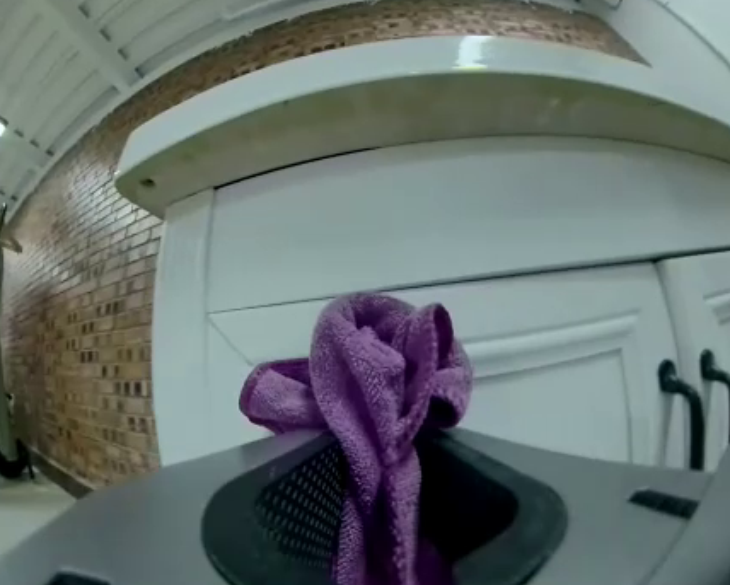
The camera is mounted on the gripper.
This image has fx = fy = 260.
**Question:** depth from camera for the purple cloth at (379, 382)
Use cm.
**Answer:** 9.4 centimeters

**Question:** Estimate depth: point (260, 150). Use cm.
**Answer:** 14.2 centimeters

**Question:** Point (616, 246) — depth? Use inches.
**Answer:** 4.4 inches

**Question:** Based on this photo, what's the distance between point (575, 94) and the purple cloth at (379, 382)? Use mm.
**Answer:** 192 millimeters

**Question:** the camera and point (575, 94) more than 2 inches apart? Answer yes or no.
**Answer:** Yes

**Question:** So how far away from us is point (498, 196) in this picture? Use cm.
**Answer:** 13.0 centimeters

